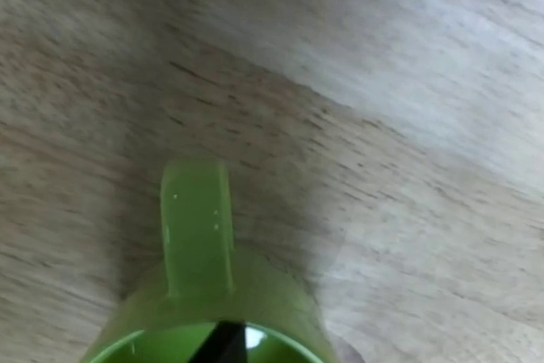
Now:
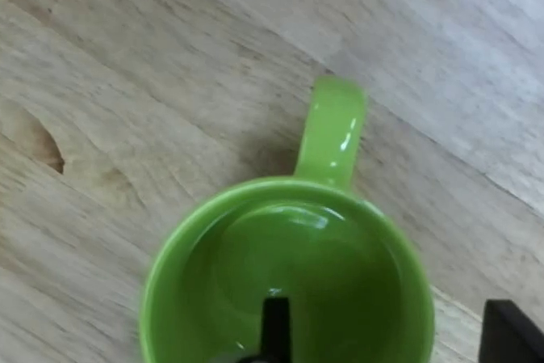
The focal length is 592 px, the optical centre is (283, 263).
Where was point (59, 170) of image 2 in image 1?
out of view
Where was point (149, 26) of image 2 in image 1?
[447, 227]
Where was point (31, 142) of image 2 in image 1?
[339, 360]
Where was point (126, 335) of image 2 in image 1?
out of view
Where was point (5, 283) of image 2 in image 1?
out of view
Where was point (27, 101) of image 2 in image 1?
[327, 322]
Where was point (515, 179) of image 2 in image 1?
out of view
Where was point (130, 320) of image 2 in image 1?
out of view
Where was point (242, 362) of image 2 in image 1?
on the gripper
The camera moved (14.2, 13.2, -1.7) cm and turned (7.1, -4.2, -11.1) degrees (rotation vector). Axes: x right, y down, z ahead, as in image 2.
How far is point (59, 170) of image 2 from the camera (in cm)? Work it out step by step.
Same point in image 1: out of view, so can't triangulate
Depth by eye ~ 26.5 cm
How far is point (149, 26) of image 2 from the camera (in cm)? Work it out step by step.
Same point in image 1: (447, 227)
Lens distortion: small
With the camera's turn undone = (447, 227) rotated by (-7.1, 4.2, 11.1) degrees = (492, 337)
Parallax in x = 492 - 149 = 343 px
Pixels from centre = 492 - 283 = 209 px
Depth = (focal length * move right - pixels from centre * move ahead) / parallax = (592 * 14.2 - 209 * (-1.7)) / 343 = (8406.4 - (-355.3)) / 343 = 8761.7 / 343 = 25.5 cm
